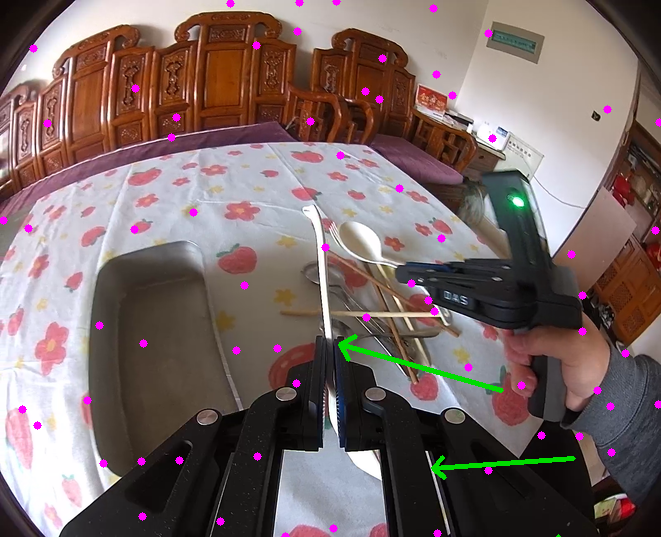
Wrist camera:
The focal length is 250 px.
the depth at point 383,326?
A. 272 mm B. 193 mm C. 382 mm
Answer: A
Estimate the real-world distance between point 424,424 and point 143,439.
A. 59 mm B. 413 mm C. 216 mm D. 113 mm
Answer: C
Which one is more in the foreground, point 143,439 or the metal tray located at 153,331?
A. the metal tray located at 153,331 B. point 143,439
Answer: B
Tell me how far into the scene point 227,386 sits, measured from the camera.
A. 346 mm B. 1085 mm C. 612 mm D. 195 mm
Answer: D
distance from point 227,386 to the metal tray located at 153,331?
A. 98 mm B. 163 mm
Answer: A
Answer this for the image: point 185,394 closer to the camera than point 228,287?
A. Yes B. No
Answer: A
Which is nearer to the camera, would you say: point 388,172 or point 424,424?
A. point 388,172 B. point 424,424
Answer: B
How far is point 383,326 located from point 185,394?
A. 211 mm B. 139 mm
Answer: A
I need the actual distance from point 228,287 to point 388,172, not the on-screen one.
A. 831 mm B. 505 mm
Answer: B
